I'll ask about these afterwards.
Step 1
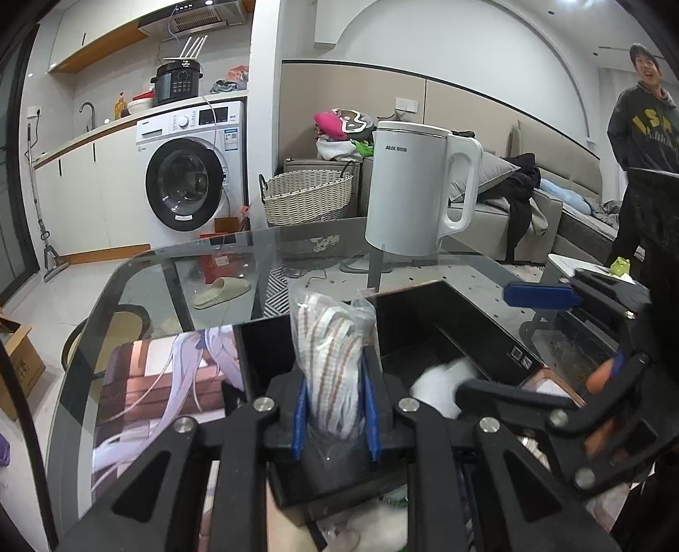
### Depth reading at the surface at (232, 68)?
About 48.5 inches

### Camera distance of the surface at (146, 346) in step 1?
About 8.8 inches

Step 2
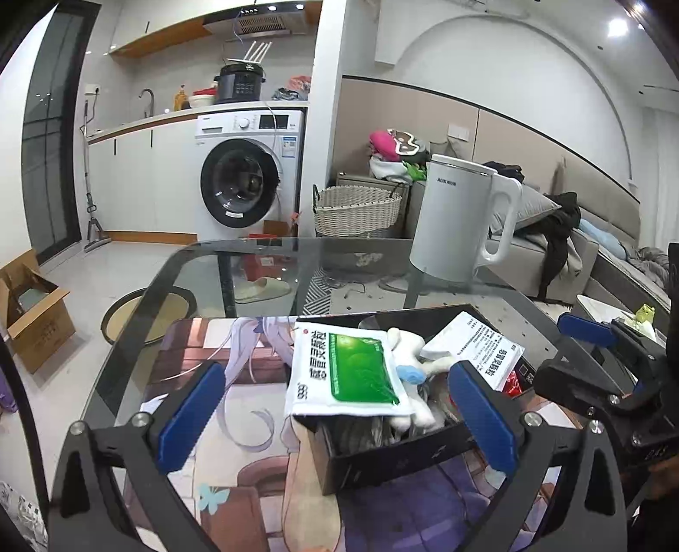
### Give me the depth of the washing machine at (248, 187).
About 53.8 inches

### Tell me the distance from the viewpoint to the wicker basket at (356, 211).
About 44.7 inches

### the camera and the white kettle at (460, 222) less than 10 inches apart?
Nope

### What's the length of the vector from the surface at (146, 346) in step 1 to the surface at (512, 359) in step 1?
About 13.3 inches

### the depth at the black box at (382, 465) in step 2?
About 5.1 inches

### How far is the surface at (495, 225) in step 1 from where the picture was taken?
About 51.3 inches

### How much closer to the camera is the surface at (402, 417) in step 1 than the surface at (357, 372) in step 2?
3.2 inches

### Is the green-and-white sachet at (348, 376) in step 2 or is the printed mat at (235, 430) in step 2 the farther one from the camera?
The printed mat

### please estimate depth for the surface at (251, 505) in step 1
About 1.5 inches

